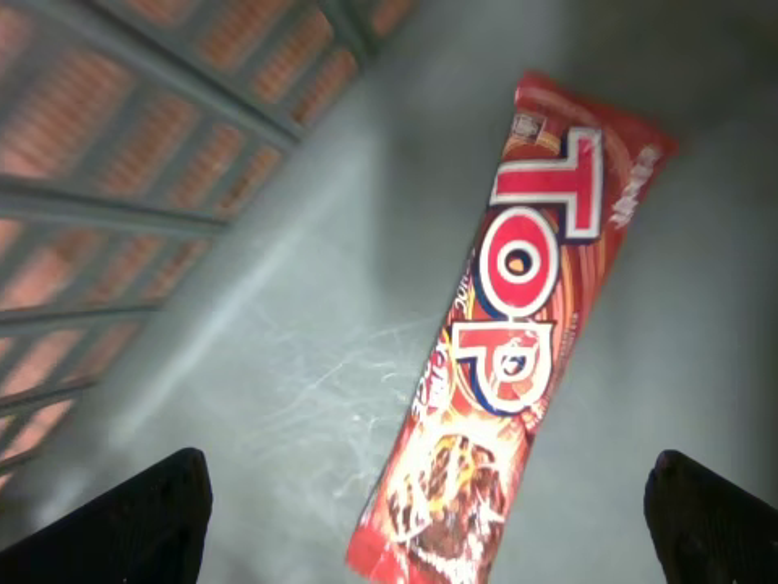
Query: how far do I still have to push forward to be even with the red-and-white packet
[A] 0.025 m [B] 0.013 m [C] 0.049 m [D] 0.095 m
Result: D
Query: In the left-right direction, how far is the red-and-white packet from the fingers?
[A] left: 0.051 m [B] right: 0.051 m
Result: B
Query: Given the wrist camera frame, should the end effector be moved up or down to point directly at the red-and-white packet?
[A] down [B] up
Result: B
